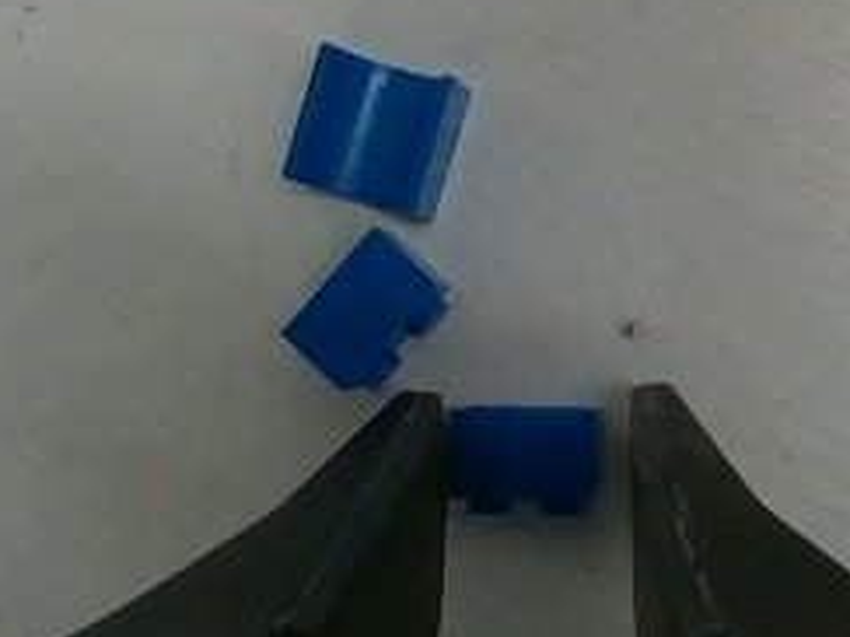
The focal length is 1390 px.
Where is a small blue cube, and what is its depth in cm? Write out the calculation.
Location: (379, 299)
Endpoints: (320, 368), (419, 260)
Size in pixels = sqrt((419 - 320)**2 + (368 - 260)**2) = 147 px
Physical size ~ 1.6 cm
Distance = focal length * physical size / size in pixels = 1390 * 1.6 / 147 = 15.1 cm
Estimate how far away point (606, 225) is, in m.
0.155
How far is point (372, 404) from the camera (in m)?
0.157
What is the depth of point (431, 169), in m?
0.150
